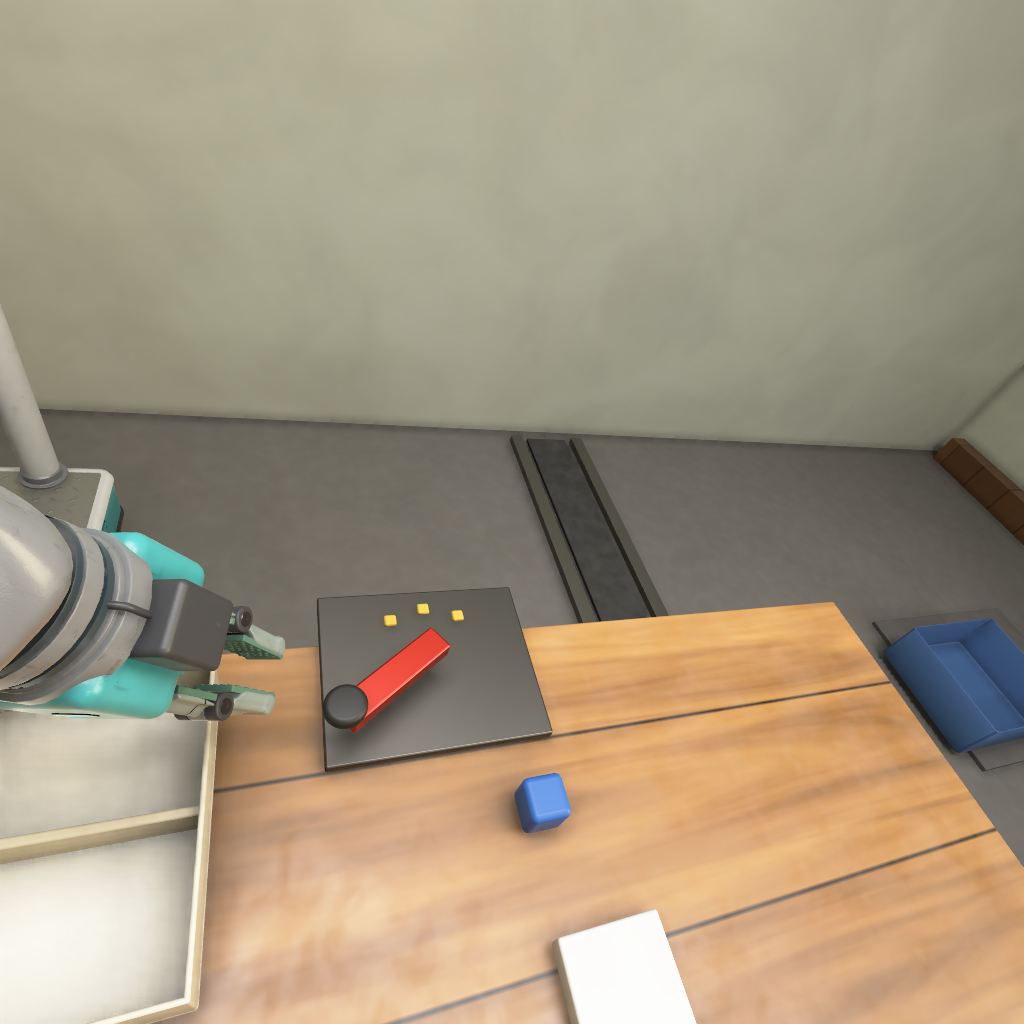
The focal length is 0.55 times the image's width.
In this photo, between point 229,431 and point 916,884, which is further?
point 229,431

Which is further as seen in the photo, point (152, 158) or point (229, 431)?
point (229, 431)

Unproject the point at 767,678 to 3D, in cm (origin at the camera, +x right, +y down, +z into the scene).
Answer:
(24.4, 15.9, 55.9)

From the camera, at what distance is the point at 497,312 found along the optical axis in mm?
1636

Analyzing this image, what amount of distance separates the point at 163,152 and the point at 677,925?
59.53 inches

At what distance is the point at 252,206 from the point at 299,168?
0.136 m

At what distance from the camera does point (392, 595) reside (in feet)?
1.644

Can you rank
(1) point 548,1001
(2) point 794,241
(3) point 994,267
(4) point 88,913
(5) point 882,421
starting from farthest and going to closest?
(5) point 882,421, (3) point 994,267, (2) point 794,241, (1) point 548,1001, (4) point 88,913

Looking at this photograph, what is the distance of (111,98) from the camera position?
3.601 feet

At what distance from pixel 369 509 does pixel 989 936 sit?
1394 millimetres

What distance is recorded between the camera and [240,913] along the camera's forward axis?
0.336 m

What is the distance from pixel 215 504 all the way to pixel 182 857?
4.119ft

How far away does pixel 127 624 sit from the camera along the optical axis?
0.730ft

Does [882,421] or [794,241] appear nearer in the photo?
[794,241]

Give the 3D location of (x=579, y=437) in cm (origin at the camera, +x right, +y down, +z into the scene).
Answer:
(23.9, -26.3, 206.5)

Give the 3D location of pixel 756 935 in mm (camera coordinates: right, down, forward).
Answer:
(168, 290, 400)

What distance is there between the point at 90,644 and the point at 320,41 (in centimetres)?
132.0

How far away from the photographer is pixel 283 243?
136.2cm

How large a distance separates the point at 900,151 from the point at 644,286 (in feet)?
2.464

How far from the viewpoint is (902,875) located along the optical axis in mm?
458

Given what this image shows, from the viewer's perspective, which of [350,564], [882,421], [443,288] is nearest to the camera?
[350,564]

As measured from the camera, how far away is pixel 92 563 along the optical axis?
0.703 feet

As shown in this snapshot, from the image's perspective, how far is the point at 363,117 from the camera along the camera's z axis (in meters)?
1.220
